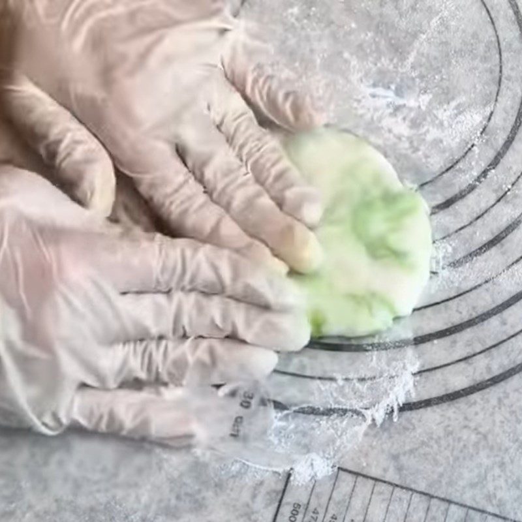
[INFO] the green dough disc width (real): 0.070 m
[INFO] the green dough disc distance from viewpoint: 0.549 m
